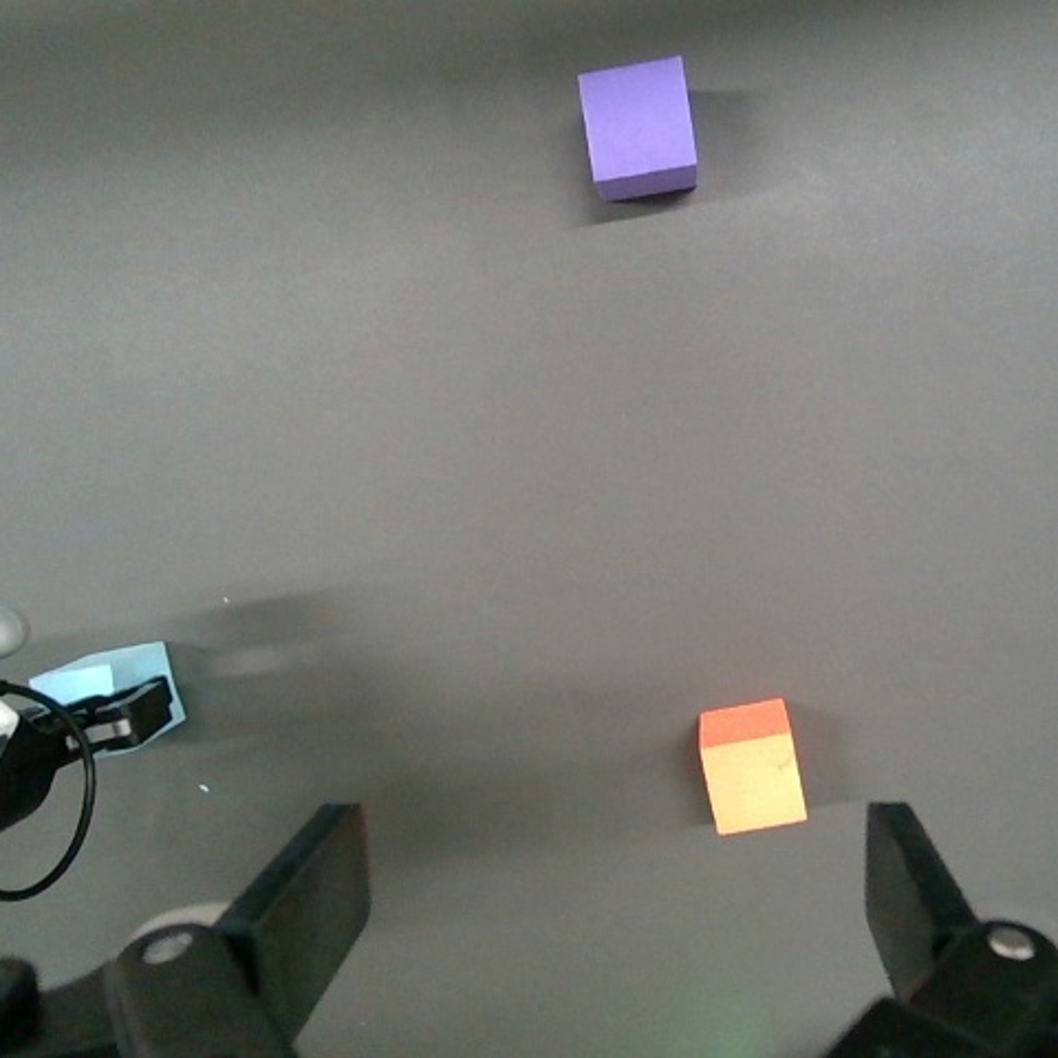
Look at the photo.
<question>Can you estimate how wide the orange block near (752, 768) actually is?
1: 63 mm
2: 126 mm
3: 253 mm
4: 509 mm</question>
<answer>1</answer>
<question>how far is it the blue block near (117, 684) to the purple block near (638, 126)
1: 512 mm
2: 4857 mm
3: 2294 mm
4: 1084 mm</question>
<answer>1</answer>
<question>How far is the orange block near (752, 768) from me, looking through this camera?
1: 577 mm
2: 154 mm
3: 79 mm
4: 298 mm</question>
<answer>1</answer>
